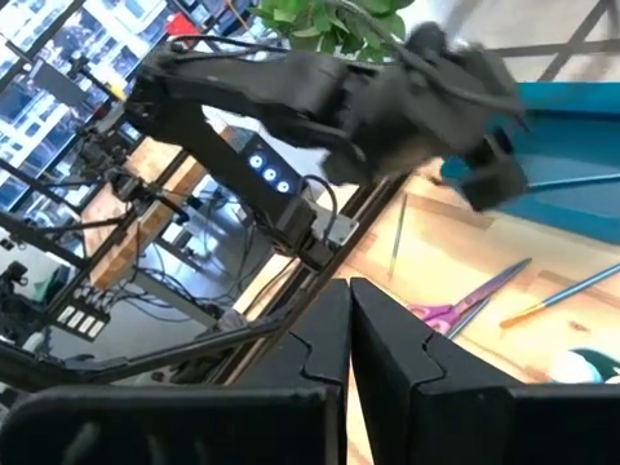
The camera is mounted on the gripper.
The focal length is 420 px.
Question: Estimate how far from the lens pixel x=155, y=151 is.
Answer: 209.0 cm

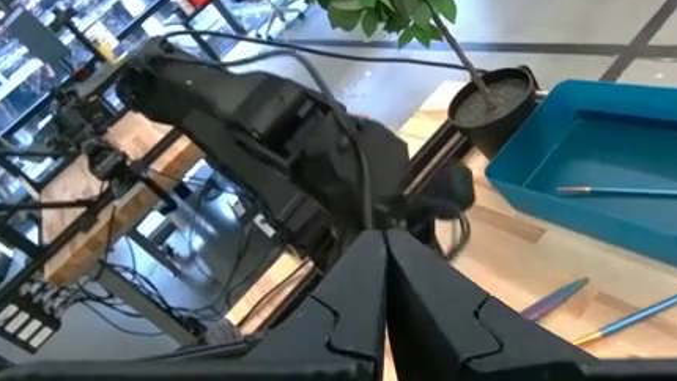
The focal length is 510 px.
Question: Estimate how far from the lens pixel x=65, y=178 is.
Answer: 223.1 cm

